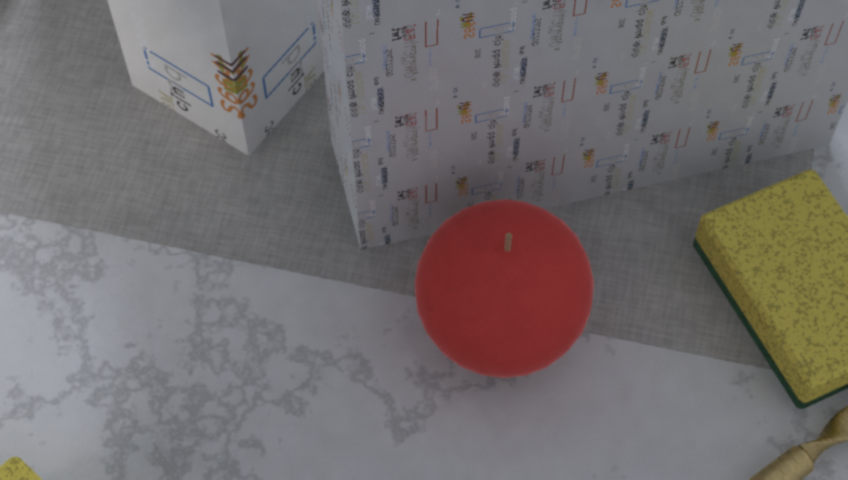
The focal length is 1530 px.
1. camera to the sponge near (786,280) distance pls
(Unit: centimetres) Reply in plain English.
Somewhere near 63.2 cm.
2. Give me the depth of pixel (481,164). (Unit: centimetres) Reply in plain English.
Roughly 63.0 cm from the viewpoint.
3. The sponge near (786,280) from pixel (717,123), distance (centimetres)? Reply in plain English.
The distance is about 7.3 cm.
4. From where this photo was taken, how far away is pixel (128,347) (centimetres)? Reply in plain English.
Around 64.6 cm.
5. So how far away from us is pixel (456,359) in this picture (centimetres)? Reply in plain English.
Pixel (456,359) sits about 60.9 cm away.
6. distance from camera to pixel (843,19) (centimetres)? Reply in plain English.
It's 60.4 cm away.
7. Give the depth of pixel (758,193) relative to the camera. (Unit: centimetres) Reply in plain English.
It's 65.2 cm away.
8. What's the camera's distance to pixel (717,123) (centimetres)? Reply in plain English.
Close to 65.0 cm.
